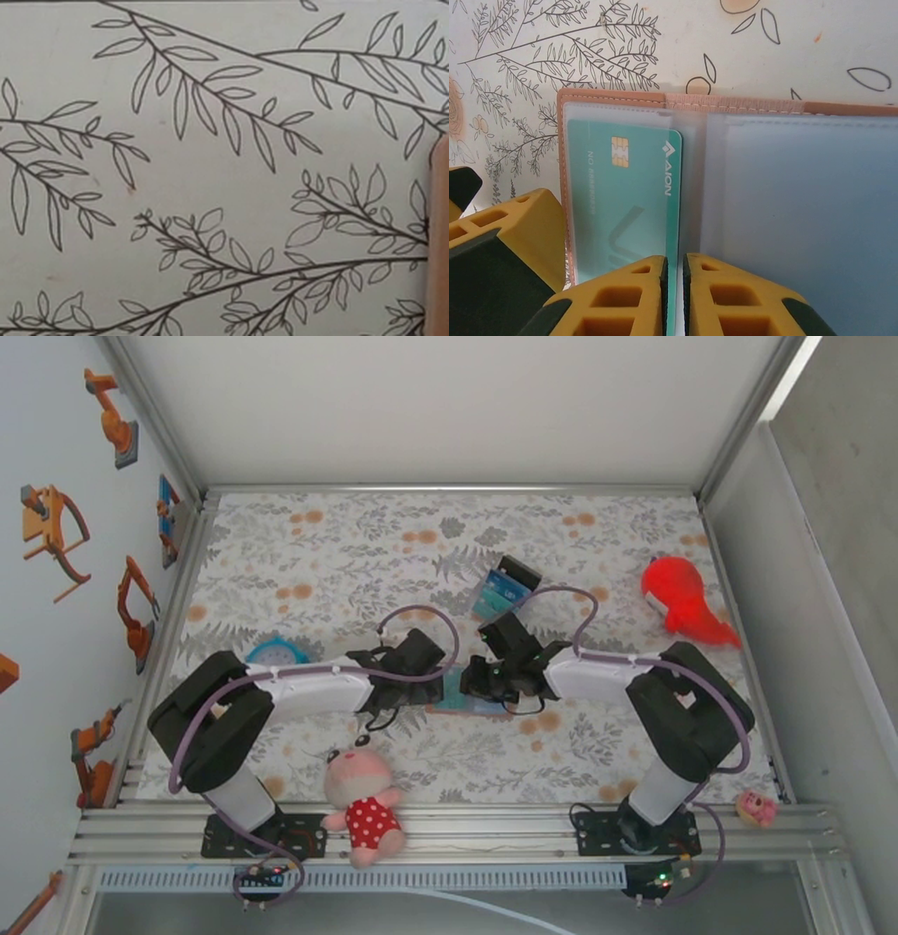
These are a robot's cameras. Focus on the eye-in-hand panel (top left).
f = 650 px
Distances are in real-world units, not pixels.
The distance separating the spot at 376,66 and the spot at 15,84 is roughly 6.0 cm.
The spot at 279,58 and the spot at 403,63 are 2.1 cm apart.
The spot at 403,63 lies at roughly 11.3 cm from the camera.
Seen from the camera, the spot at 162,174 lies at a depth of 10.5 cm.
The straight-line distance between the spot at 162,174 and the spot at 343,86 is 3.4 cm.
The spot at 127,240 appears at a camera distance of 10.3 cm.
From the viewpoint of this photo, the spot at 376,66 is 11.3 cm away.
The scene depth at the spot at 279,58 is 11.0 cm.
